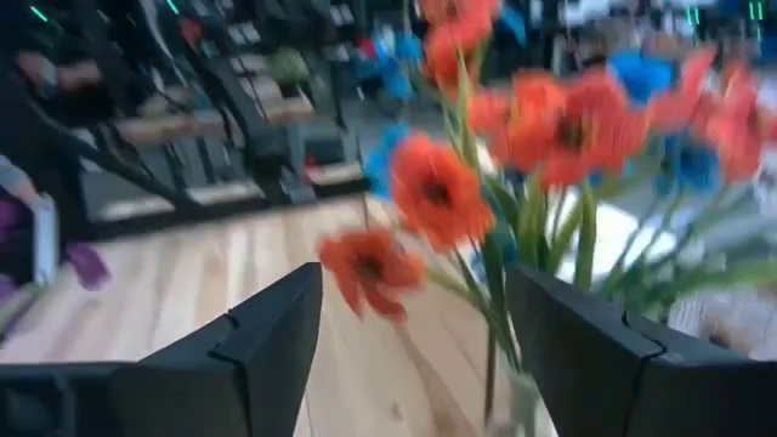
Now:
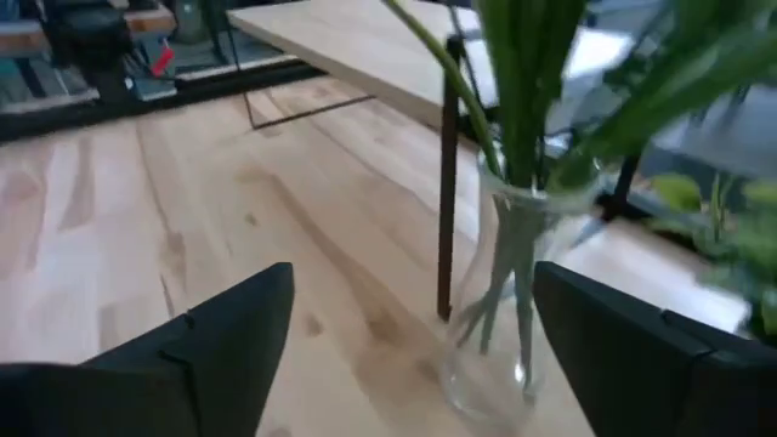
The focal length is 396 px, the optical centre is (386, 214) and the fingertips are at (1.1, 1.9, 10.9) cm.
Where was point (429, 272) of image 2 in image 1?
[483, 385]
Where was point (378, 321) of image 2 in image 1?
[441, 419]
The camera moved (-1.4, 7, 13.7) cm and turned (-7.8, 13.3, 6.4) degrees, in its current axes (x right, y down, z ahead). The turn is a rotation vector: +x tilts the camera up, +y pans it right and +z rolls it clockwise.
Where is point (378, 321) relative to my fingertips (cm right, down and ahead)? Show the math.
In image 1: (441, 419)
Lens distortion: small, but the shift is too small to rely on once the turn is undone
Depth ≈ 27.4 cm
Right of the camera = (x - centre x) · depth / focal length = (378 - 386) · 27.4 / 396 = -0.6 cm
Down from the camera = (y - centre y) · depth / focal length = (321 - 214) · 27.4 / 396 = 7.4 cm
From the fingertips = (right, down, depth) - fingertips = (-0.6, 7.4, 27.4) - (1.1, 1.9, 10.9) = (-1.7, 5.5, 16.5) cm
Between the fingers? no
